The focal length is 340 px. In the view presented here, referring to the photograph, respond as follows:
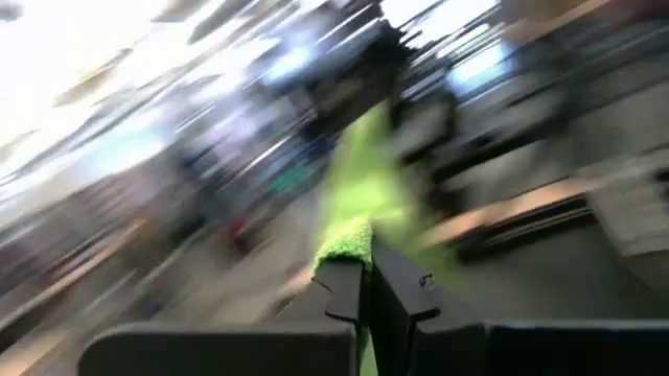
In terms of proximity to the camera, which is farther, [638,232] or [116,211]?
[116,211]

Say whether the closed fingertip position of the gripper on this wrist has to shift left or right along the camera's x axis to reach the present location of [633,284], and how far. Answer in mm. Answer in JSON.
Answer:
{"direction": "right", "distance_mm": 389}

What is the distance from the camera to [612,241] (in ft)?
1.74

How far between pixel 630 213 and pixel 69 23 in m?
4.13

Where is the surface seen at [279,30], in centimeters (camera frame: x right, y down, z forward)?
(-59.6, -165.1, 347.4)

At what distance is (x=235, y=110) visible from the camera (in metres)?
3.50

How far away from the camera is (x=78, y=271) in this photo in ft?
10.51

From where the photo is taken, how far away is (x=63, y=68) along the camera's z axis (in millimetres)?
3070

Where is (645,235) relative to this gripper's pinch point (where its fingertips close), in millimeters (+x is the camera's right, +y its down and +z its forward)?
(455, 49, 396)

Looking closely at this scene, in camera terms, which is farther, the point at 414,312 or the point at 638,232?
the point at 638,232

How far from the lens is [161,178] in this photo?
3.44 meters

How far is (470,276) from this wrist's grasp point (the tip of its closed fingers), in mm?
591

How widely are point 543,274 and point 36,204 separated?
161.38 inches

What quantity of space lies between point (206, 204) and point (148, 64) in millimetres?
1470

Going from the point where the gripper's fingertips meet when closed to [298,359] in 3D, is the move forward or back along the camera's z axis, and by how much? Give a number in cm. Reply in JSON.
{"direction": "back", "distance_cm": 7.4}

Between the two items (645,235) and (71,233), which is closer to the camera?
(645,235)

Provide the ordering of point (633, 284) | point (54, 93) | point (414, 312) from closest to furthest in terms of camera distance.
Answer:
point (414, 312) < point (633, 284) < point (54, 93)

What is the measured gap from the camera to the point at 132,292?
3.28 metres

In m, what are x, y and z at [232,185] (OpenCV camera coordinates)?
(-1.115, -0.058, 3.600)

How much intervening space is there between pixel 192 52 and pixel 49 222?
6.977 ft

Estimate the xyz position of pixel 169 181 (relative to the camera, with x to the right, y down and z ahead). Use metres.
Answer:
(-1.720, -0.099, 3.460)

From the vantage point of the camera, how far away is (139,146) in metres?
3.34

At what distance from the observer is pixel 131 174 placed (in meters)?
3.36

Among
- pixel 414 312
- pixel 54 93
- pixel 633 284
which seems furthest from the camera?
pixel 54 93

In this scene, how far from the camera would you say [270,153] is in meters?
3.63

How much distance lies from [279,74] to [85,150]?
202.4 cm

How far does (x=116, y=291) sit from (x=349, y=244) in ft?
12.90
